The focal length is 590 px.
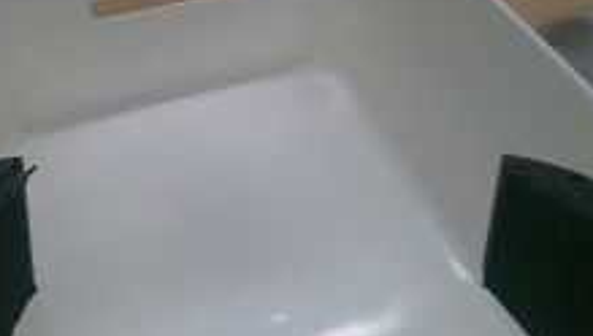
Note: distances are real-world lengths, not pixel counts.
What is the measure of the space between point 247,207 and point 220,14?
90 millimetres

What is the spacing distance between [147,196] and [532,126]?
157 mm

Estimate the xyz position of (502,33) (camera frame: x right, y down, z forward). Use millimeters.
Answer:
(74, -50, 231)

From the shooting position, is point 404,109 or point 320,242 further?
point 404,109

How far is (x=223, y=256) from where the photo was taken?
0.826ft

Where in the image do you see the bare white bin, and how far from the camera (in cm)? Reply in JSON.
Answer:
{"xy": [437, 33], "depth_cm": 25.6}

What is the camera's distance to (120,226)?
24.9 centimetres

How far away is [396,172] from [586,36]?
12.2cm

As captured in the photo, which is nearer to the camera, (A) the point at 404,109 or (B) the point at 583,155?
(B) the point at 583,155

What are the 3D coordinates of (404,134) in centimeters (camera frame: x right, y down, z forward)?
(5.0, -1.6, 29.2)

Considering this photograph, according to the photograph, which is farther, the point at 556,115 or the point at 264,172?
the point at 264,172

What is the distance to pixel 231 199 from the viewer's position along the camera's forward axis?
0.882ft

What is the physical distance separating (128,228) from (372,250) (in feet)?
0.354

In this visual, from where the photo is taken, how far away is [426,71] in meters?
0.268

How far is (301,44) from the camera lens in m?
0.311

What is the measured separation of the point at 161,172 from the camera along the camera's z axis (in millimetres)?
268

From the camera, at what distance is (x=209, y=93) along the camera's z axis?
302 millimetres

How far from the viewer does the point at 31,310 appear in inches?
8.67
